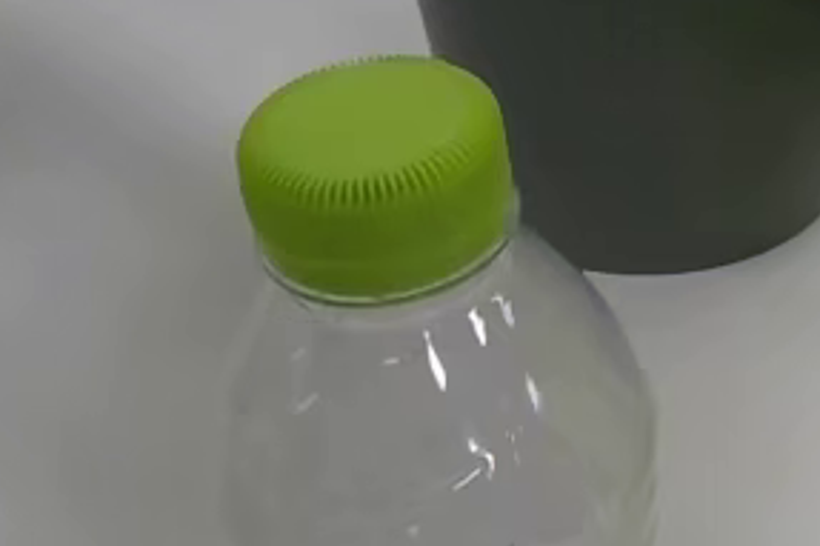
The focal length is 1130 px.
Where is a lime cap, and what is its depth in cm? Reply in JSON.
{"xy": [367, 181], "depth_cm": 12.1}
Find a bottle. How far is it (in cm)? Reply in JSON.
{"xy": [450, 478], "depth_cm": 13.7}
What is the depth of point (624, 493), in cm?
15.1
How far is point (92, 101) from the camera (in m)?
0.548
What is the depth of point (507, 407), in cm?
13.7
